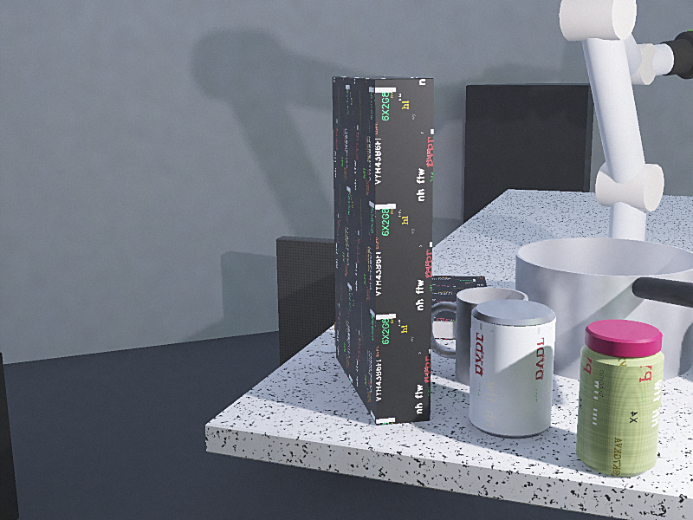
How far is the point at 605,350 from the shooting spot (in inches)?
26.33

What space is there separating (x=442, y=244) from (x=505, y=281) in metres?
0.284

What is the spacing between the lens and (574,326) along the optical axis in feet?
2.913

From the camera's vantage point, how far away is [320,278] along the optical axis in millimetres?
2624

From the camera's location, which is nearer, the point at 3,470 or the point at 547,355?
the point at 547,355

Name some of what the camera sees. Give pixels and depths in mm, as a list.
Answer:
- jar [619,397]: 668 mm
- can [511,367]: 741 mm
- pot [611,292]: 865 mm
- box [384,241]: 752 mm

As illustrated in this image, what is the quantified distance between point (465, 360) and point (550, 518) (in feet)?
4.755

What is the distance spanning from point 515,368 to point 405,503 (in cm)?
160.1

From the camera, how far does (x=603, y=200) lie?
122.1cm

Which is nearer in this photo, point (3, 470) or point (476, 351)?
point (476, 351)

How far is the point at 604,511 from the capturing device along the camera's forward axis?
2.241 feet

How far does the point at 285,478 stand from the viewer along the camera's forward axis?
239.0 cm

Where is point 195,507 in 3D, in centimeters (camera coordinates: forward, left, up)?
(224.1, 39.5, -64.6)

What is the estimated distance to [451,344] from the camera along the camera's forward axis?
1.017 m

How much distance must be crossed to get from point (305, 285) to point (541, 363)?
1.925 m

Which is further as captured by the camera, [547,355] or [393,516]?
[393,516]

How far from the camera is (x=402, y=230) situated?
0.753 m

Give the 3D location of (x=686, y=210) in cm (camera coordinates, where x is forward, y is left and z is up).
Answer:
(191.6, -76.0, 11.1)
